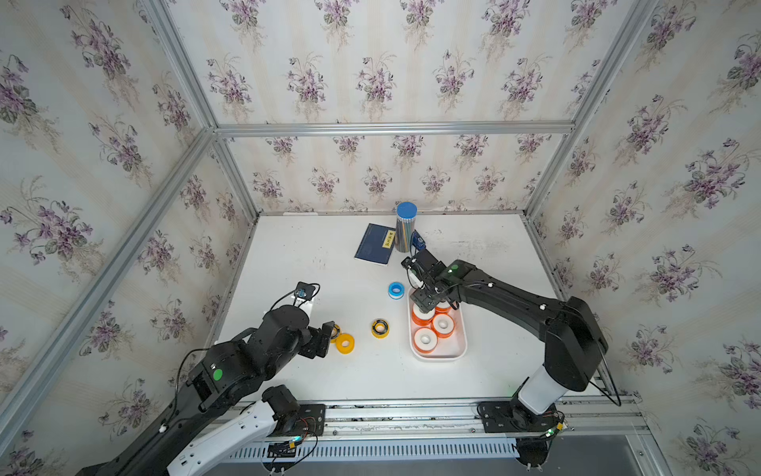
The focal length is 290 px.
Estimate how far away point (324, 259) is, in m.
1.089
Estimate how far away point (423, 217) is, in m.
1.253
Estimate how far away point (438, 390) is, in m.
0.798
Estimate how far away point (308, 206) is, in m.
1.247
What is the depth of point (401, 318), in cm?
91.9
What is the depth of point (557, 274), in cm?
110.3
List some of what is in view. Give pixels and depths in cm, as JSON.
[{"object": "plain yellow tape roll", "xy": [345, 343], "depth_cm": 88.3}, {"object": "aluminium mounting rail", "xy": [584, 418], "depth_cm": 78.4}, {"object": "striped cylinder with blue lid", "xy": [406, 211], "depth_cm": 97.3}, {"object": "dark blue book", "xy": [376, 246], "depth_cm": 110.7}]
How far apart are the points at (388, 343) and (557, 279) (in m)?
0.693
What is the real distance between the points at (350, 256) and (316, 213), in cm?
28.8
